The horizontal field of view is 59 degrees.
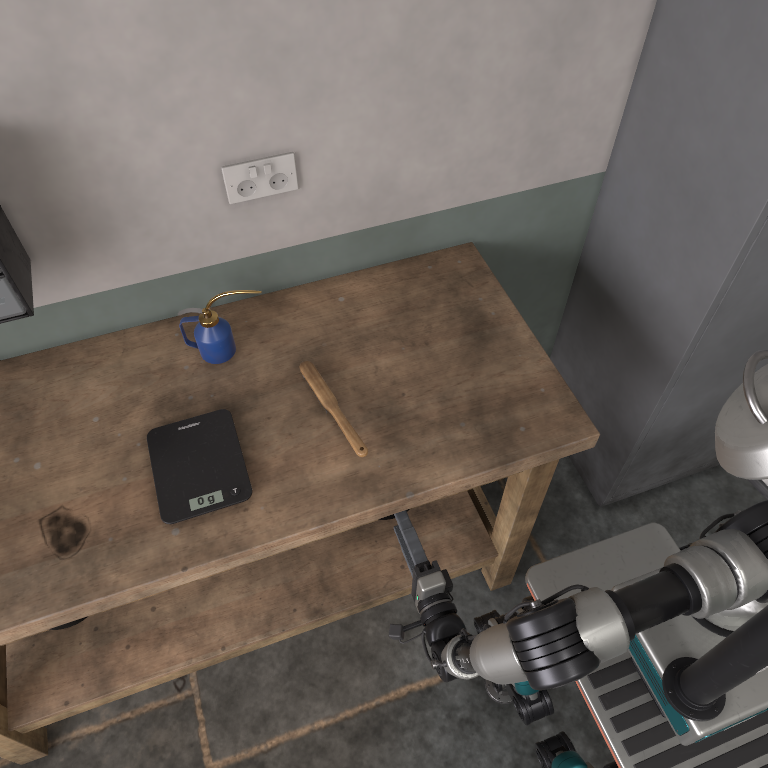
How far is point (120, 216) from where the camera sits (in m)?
1.316

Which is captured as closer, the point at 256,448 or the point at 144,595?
the point at 144,595

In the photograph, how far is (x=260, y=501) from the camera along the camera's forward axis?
49.81 inches

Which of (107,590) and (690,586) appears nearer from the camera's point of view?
(690,586)

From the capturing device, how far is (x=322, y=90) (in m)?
1.264

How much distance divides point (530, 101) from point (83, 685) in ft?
5.656

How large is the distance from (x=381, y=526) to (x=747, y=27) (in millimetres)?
1420

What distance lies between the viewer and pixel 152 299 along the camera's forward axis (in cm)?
149.7

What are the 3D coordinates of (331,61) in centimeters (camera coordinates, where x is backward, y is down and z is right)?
(-122.8, -58.5, -9.5)

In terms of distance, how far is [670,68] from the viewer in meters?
1.381

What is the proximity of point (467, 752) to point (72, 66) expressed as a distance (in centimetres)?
179.6

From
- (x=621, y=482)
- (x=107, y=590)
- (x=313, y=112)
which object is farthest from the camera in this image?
(x=621, y=482)

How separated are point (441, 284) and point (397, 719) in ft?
3.862

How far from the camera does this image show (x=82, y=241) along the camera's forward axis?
1.329 meters

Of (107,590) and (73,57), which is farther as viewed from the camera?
(107,590)

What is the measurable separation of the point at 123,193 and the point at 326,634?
133.8cm

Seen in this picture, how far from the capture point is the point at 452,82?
53.01 inches

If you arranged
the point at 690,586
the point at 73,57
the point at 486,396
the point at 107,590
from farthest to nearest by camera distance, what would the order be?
the point at 486,396
the point at 107,590
the point at 73,57
the point at 690,586

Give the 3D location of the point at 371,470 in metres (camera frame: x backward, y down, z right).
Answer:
(-1.305, 0.167, -0.024)

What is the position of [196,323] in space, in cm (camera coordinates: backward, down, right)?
(-154.0, -13.8, -42.7)

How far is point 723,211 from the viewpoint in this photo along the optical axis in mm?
1352

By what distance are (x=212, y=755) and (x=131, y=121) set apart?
156.5 centimetres

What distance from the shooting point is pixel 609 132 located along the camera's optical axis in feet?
5.224
